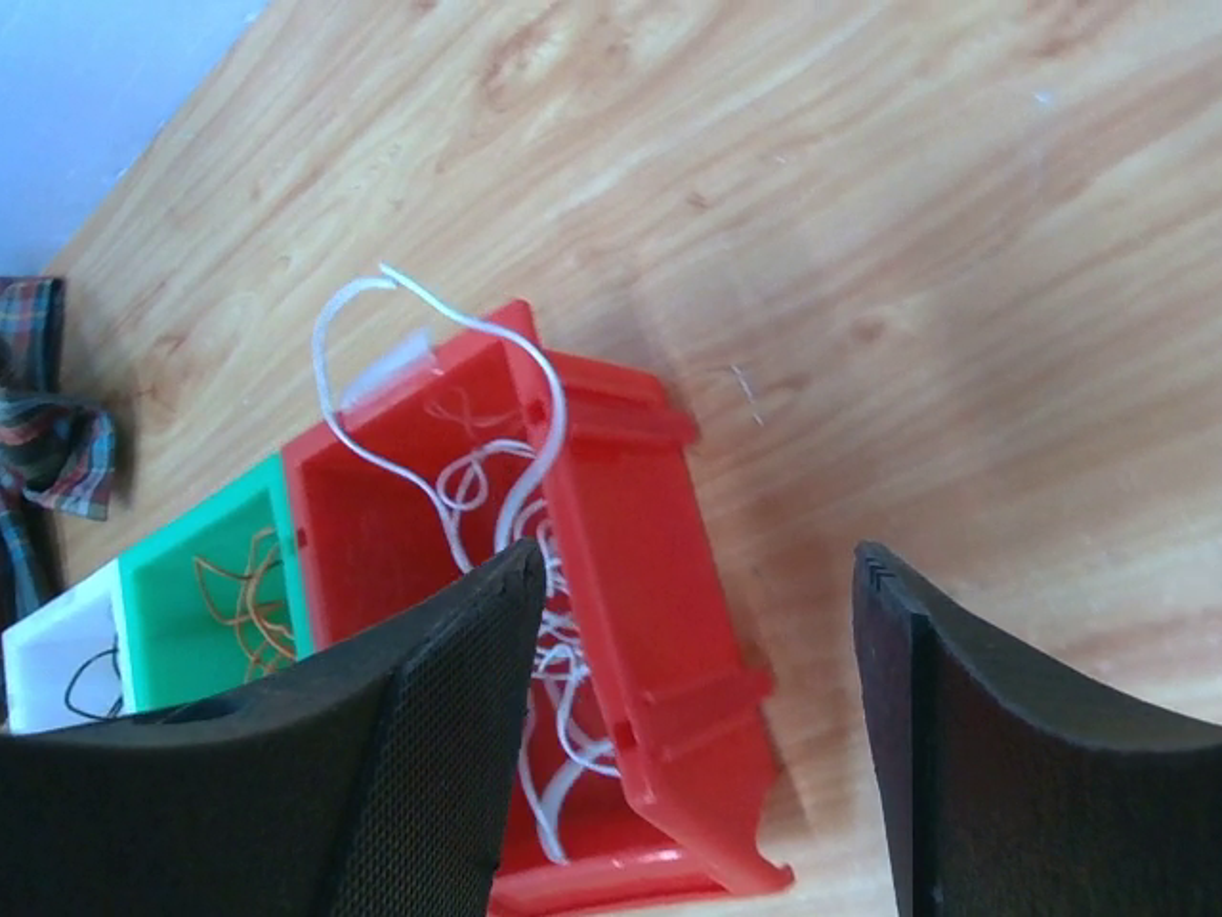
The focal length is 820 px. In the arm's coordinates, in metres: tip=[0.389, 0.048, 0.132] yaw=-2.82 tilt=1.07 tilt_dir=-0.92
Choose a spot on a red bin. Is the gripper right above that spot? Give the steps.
Red bin: at (692, 822)
Going straight down, the gripper lands at: (914, 555)
Gap right in the picture ≈ -0.038 m
Gap up in the picture ≈ -0.066 m
Picture right, in the arm's axes = (cos(yaw), sin(yaw)) = (cos(-2.82), sin(-2.82)) = (-0.949, -0.316)
Picture up, in the arm's axes = (-sin(yaw), cos(yaw)) = (0.316, -0.949)
Move = gap right * picture right + gap up * picture up = -0.038 * (-0.949, -0.316) + (-0.066) * (0.316, -0.949) = (0.015, 0.075) m
New position = tip + move = (0.389, 0.048) + (0.015, 0.075) = (0.404, 0.123) m
Length of the move = sqrt(0.015^2 + 0.075^2) = 0.076 m
Lined up (within 0.02 m)? 0.076 >= 0.02, so no
